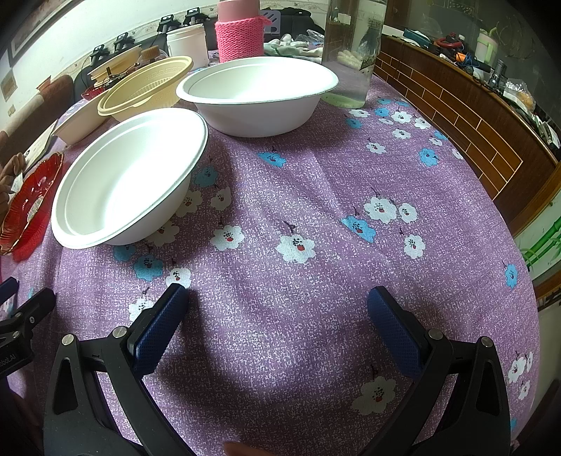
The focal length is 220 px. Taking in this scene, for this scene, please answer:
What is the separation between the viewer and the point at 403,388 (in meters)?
0.08

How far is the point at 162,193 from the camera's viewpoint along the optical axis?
0.304 ft

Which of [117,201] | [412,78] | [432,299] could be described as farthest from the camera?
[412,78]

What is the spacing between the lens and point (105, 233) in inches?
3.19

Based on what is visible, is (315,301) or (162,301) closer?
(162,301)

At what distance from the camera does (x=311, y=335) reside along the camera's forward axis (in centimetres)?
10.2

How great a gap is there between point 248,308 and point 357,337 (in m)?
0.06

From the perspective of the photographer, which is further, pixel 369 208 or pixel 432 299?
pixel 369 208

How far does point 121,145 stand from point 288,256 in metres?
0.17

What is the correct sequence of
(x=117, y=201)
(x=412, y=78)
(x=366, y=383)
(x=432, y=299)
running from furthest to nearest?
(x=412, y=78) → (x=117, y=201) → (x=432, y=299) → (x=366, y=383)

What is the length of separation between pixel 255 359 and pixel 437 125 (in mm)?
958

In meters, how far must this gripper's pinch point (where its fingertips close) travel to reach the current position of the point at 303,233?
0.04

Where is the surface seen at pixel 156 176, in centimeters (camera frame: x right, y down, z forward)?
(-9.7, -4.3, 15.1)

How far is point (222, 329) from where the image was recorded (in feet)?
0.34

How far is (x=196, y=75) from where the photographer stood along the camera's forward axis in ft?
0.58

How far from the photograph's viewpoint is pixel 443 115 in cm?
56.3

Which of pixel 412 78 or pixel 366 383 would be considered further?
pixel 412 78

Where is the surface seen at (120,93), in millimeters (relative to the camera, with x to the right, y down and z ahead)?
(-239, -206, 213)

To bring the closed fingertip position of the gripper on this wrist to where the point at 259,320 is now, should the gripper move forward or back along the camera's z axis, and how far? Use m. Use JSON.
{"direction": "back", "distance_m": 0.023}

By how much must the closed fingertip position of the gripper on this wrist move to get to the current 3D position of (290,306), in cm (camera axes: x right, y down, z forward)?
(0.6, 0.4, -1.9)

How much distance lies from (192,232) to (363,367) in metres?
0.13

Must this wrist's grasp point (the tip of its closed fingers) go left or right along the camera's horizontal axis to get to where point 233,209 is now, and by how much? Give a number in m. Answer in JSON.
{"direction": "left", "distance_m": 0.031}

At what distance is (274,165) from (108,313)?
0.16 metres

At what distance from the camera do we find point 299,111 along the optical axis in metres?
0.15

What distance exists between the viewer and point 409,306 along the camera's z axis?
10.7 cm

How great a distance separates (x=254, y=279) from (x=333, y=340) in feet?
0.18

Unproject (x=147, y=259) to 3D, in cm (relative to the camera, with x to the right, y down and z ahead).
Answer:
(-8.5, 1.9, 12.3)
